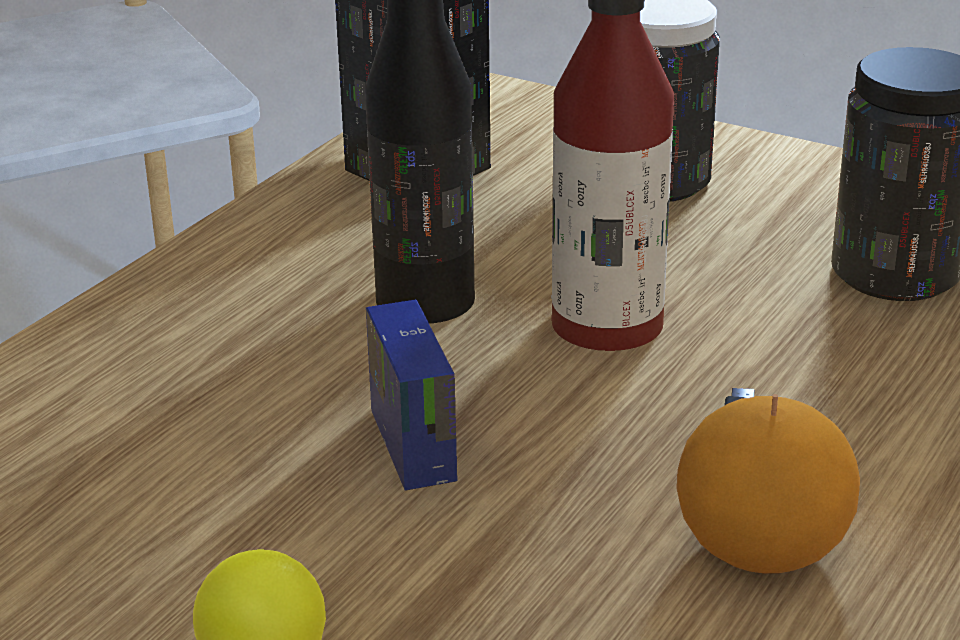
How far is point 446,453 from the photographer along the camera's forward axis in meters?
0.85

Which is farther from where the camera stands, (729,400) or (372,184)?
(372,184)

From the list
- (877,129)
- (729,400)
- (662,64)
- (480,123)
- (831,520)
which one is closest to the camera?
(831,520)

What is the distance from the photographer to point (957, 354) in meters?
0.96

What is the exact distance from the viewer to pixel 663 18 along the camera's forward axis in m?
1.08

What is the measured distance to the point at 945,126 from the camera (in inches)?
37.30

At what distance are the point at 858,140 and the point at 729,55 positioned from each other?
91.06 inches

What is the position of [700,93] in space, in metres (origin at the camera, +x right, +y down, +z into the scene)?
(0.143, -0.147, 1.092)

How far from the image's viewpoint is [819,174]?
1.16 m

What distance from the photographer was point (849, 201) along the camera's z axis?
3.271 ft

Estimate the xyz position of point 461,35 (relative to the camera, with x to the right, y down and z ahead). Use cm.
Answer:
(-1.2, -18.7, 111.0)

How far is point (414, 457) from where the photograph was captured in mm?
842

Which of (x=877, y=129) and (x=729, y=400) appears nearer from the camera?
(x=729, y=400)

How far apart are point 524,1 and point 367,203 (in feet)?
8.07

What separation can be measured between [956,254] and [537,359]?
0.856 ft

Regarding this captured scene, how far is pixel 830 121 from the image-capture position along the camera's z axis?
2960 millimetres

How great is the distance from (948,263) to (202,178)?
195.3cm

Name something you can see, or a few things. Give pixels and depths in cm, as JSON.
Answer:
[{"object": "jar", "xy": [901, 176], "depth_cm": 96.4}, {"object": "box", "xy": [412, 394], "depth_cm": 82.3}]
